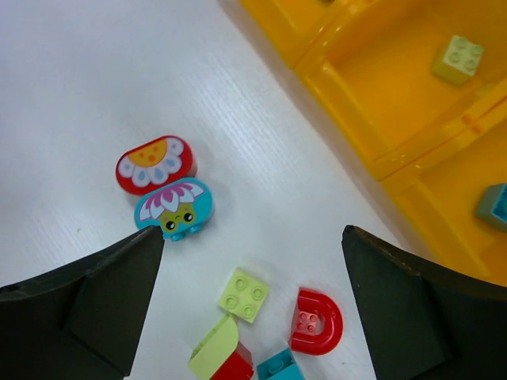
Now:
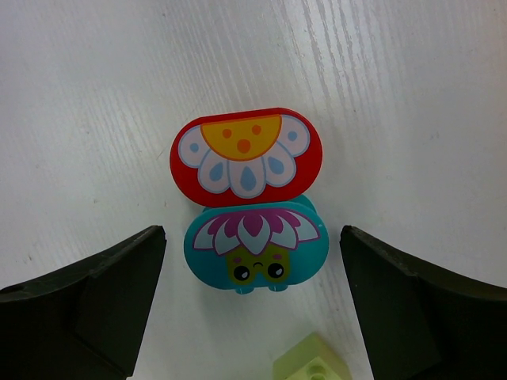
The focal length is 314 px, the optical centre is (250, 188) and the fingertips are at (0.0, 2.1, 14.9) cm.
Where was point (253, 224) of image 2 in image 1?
[168, 195]
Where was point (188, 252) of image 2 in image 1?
[138, 223]
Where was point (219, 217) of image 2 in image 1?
[149, 198]
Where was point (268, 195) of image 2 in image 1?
[171, 178]
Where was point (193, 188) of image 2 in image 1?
[131, 187]
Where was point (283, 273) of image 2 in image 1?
[192, 217]
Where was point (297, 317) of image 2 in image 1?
[220, 252]
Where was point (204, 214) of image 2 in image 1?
[141, 199]
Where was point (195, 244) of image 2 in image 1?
[140, 217]
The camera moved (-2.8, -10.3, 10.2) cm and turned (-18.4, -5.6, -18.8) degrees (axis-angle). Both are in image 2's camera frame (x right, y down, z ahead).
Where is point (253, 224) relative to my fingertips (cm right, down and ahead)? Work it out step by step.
Match in image 1: (168, 195)
Lens distortion: small
With the camera's turn undone = (168, 195) rotated by (18.4, 5.6, 18.8) degrees = (215, 71)
Shift in y = 71 - 224 = -153 px
Pixels from centre = 71 - 188 = -117 px
Depth = (focal length * move down - pixels from centre * move ahead) / shift = (314 * (-10.3) - (-117) * 10.2) / (-153) = (-3234.2 - (-1193.4)) / (-153) = -2040.8 / (-153) = 13.3 cm
Right of the camera = (x - centre x) * depth / focal length = (253 - 250) * 13.3 / 314 = 0.1 cm
Down from the camera = (y - centre y) * depth / focal length = (224 - 188) * 13.3 / 314 = 1.5 cm
Offset = (right, down, depth) - fingertips = (0.1, 1.5, 13.3) - (0.0, 2.1, 14.9) = (0.1, -0.6, -1.6) cm
Between the fingers? maybe
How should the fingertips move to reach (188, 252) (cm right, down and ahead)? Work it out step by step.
Match in image 1: (138, 223)
Lens distortion: small
With the camera's turn undone = (138, 223) rotated by (18.4, 5.6, 18.8) degrees = (179, 90)
Shift in y = 90 - 252 = -162 px
Pixels from centre = 90 - 188 = -98 px
Depth = (focal length * move down - pixels from centre * move ahead) / shift = (314 * (-10.3) - (-98) * 10.2) / (-162) = (-3234.2 - (-999.6)) / (-162) = -2234.6 / (-162) = 13.8 cm
Right of the camera = (x - centre x) * depth / focal length = (188 - 250) * 13.8 / 314 = -2.7 cm
Down from the camera = (y - centre y) * depth / focal length = (252 - 188) * 13.8 / 314 = 2.8 cm
Offset = (right, down, depth) - fingertips = (-2.7, 2.8, 13.8) - (0.0, 2.1, 14.9) = (-2.7, 0.7, -1.1) cm
Between the fingers? maybe
